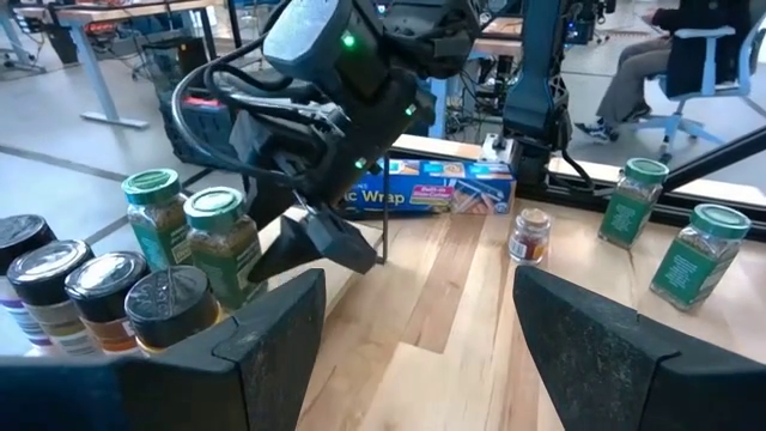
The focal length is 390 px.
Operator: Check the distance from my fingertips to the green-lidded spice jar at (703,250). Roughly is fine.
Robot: around 0.40 m
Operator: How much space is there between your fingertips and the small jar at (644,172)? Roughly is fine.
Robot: around 0.45 m
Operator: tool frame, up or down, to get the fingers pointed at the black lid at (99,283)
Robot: down
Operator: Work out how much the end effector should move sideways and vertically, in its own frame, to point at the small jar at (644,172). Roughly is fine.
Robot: right: 0.29 m, down: 0.05 m
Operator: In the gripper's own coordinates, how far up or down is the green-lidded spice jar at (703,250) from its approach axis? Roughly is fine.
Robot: down: 0.10 m
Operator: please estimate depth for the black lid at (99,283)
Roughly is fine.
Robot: around 0.23 m
